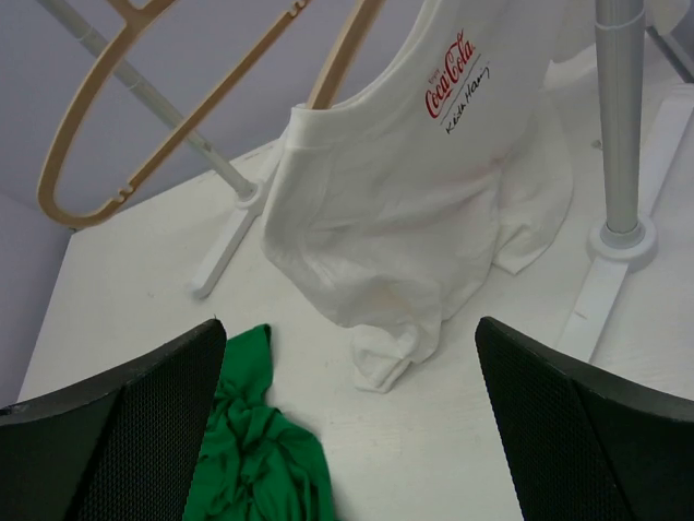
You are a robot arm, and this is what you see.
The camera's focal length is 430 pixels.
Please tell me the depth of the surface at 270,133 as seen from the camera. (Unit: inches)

31.8 inches

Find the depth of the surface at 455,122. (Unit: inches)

13.9 inches

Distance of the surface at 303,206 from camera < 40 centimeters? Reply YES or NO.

YES

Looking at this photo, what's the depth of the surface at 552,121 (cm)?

50.7 centimeters

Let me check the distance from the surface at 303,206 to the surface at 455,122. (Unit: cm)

15.5 centimeters

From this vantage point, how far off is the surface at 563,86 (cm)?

53.6 centimeters

